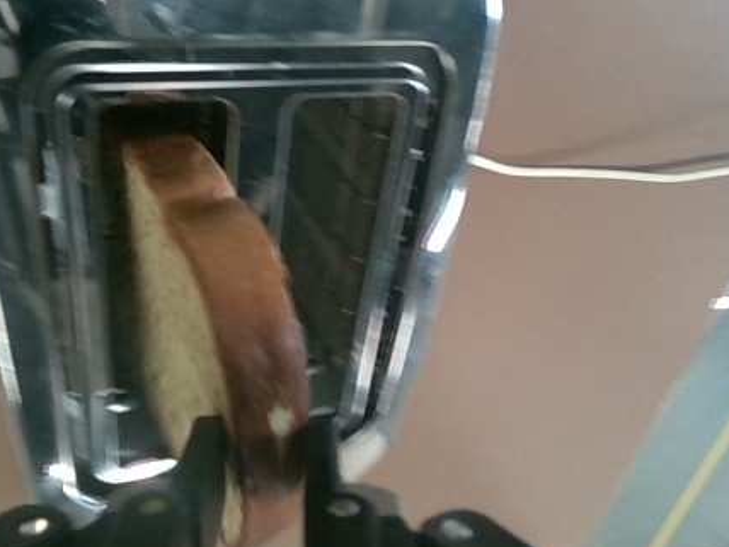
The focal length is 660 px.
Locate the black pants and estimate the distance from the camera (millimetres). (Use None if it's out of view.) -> None
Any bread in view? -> Yes.
